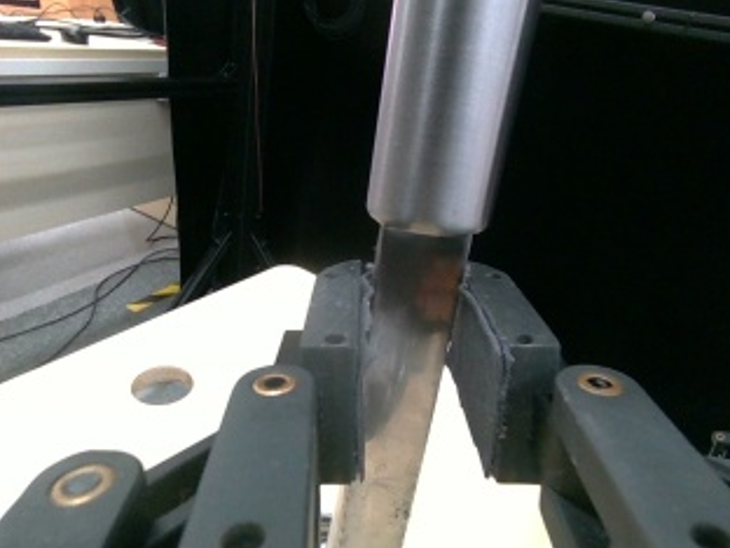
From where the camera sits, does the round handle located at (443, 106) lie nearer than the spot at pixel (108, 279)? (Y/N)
Y
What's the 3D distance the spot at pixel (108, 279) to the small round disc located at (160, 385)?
1509 mm
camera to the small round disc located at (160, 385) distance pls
424 mm
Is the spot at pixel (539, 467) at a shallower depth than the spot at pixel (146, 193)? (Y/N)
Y
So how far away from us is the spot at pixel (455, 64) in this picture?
83 mm
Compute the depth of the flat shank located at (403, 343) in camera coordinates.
96 mm
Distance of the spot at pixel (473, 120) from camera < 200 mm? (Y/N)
Y
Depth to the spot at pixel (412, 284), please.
94 mm
